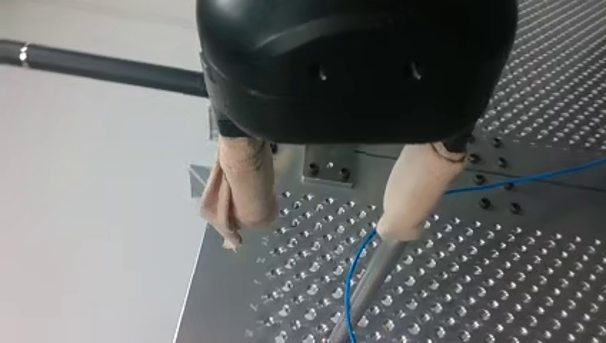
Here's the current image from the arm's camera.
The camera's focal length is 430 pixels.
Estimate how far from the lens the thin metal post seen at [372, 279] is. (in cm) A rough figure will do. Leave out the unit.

22

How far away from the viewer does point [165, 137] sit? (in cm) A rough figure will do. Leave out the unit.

47

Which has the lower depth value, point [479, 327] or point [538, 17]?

point [479, 327]

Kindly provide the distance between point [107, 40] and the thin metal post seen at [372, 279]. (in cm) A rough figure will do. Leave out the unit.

54

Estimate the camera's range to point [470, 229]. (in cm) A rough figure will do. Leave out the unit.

40

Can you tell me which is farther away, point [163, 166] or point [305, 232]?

point [163, 166]

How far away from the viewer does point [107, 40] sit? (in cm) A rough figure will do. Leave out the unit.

59

